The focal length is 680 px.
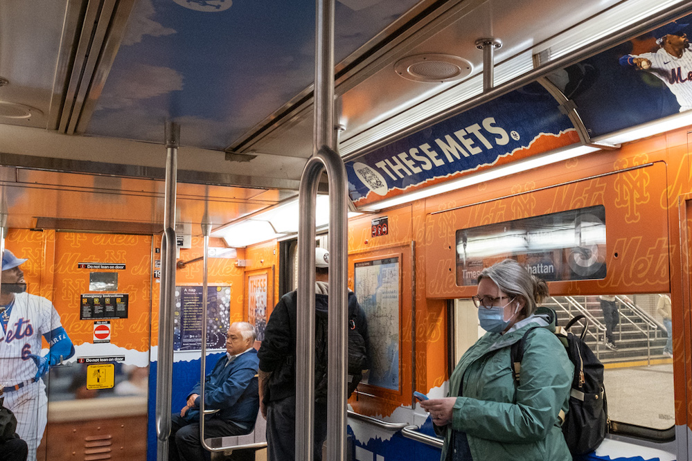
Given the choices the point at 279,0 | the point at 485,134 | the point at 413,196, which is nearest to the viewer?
the point at 279,0

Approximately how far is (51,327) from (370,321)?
3.16 meters

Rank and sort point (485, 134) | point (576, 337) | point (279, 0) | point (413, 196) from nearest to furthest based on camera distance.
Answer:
1. point (279, 0)
2. point (576, 337)
3. point (485, 134)
4. point (413, 196)

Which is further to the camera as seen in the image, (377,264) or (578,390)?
(377,264)

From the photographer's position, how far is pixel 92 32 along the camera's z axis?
2.76 metres

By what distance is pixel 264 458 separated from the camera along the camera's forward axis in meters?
6.42

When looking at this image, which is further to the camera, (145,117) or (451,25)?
(145,117)

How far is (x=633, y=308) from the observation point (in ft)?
46.6

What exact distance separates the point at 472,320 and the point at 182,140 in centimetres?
206

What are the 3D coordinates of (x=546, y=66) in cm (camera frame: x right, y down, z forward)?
(59, -48, 194)

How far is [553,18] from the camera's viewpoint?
242 cm

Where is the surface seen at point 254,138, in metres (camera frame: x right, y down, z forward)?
(-0.50, -0.54, 4.24)

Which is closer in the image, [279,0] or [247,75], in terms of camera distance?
[279,0]

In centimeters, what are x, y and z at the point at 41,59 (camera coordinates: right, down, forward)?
(-121, -69, 314)

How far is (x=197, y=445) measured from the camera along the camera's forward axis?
6.32m

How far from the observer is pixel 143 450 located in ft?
21.9

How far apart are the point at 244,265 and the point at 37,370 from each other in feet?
7.42

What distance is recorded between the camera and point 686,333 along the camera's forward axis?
2311mm

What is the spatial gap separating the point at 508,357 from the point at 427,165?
63.9 inches

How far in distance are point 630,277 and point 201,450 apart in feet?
15.3

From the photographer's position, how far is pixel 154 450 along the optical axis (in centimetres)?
673

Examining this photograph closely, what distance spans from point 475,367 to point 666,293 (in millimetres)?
824

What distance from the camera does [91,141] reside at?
4372 millimetres
